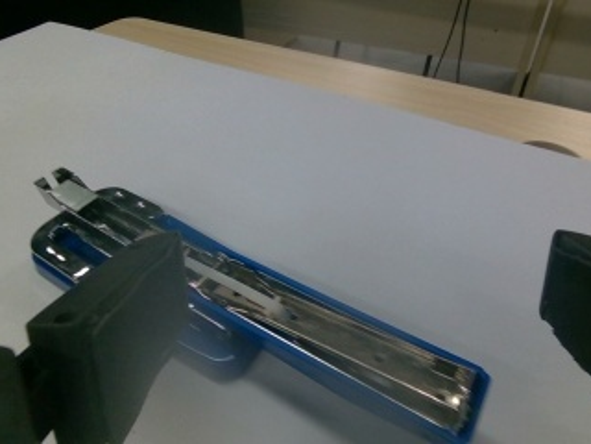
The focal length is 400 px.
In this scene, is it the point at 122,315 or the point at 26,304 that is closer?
the point at 122,315

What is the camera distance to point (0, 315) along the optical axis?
196 millimetres

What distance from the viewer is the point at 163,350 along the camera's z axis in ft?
0.261

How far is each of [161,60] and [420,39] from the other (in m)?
1.125

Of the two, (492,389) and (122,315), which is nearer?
(122,315)

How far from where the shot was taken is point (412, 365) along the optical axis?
11.8 cm

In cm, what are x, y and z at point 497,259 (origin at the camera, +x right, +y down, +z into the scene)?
(9.8, 1.8, 18.7)

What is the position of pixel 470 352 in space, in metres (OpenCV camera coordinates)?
(0.071, 0.053, 0.157)

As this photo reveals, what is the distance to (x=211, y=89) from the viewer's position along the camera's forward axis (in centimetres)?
33.7

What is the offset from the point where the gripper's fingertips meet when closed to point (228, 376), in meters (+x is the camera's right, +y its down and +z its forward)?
(-0.045, 0.055, 0.051)

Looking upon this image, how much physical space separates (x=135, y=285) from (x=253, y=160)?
0.648 ft

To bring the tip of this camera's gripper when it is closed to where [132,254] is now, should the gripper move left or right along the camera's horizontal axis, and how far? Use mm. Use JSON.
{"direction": "left", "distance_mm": 50}

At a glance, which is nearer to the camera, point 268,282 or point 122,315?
point 122,315

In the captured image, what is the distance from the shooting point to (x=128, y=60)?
0.394 metres

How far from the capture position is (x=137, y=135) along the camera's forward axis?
296 mm

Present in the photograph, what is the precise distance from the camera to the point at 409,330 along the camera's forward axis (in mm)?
167

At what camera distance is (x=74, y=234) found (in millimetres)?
197

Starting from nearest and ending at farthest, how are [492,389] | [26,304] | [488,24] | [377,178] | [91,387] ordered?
[91,387]
[492,389]
[26,304]
[377,178]
[488,24]

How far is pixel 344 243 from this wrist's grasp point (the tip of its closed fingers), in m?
0.095

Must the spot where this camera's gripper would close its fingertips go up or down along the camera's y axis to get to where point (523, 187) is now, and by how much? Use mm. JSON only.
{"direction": "up", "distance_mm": 26}

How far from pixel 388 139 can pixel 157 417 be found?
0.204 m

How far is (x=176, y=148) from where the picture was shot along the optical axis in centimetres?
28.1

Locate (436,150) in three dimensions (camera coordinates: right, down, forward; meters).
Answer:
(0.092, -0.046, 0.253)

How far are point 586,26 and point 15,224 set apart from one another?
54.14 inches

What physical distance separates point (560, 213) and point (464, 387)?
14.4 cm

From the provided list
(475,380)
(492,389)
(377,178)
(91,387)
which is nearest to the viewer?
(91,387)

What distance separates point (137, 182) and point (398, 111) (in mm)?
184
